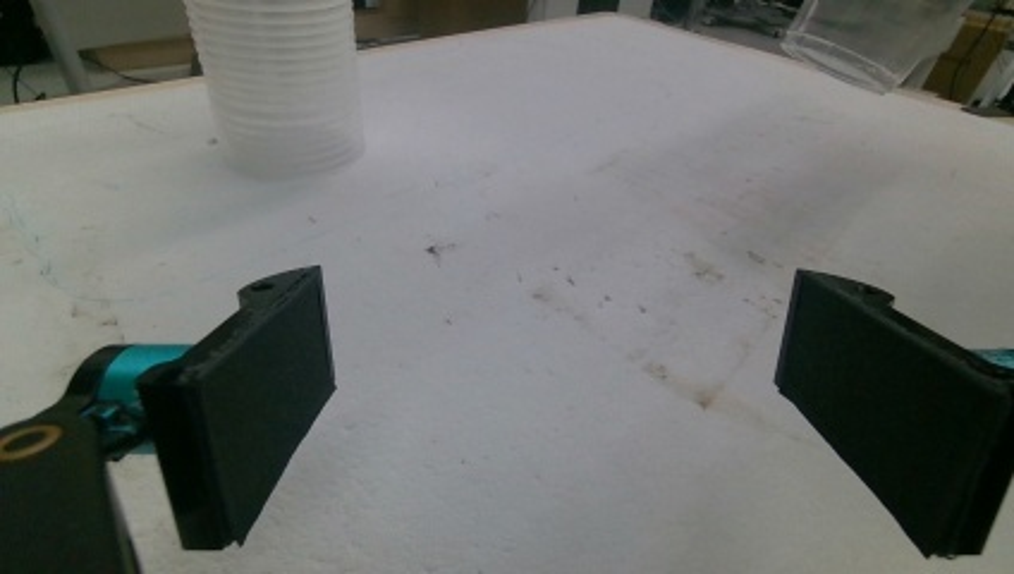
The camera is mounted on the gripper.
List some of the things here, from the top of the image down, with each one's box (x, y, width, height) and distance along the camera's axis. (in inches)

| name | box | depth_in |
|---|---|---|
| stacked clear plastic cups | [184, 0, 180, 177] | 8.9 |
| clear plastic container | [782, 0, 189, 93] | 8.1 |

